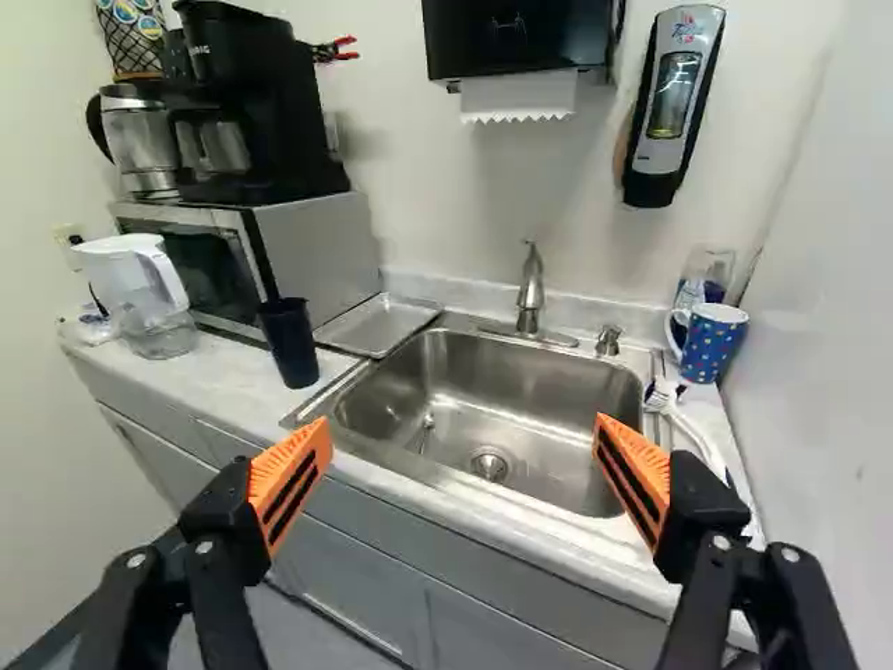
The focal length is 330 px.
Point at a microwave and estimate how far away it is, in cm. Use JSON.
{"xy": [309, 258], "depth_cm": 76.1}
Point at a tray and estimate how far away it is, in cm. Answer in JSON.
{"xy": [376, 323], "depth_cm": 89.8}
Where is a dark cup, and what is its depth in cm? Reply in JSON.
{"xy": [288, 346], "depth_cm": 60.1}
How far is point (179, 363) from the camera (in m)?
0.742
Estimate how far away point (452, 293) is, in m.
0.954
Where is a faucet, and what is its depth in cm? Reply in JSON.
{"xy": [530, 291], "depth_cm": 75.5}
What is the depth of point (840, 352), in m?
0.341
